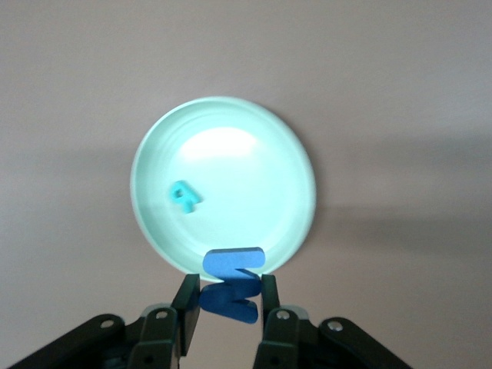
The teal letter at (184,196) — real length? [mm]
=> 36
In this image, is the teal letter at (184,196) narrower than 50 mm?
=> Yes.
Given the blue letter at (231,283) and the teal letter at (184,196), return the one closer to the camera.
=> blue letter
